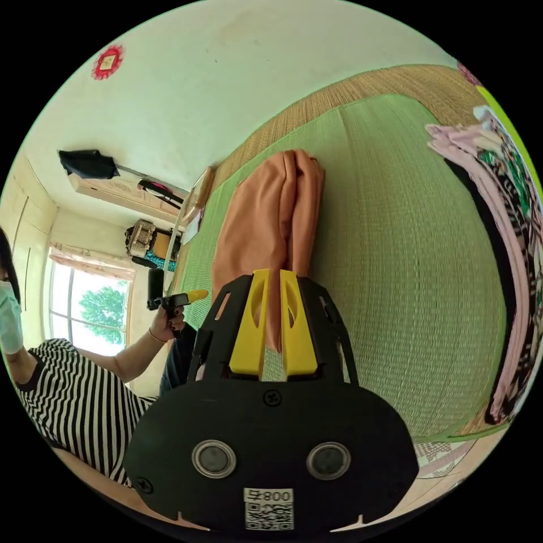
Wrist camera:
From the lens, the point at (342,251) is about 22.9 cm away.
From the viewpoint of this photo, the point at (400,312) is 15.3 cm away.
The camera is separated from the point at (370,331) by 17.3 cm.
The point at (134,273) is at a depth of 227.9 cm.
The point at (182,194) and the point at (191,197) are 30.0 cm apart.
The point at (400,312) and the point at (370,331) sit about 4.5 cm from each other.
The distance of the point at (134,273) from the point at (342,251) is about 339.4 cm.
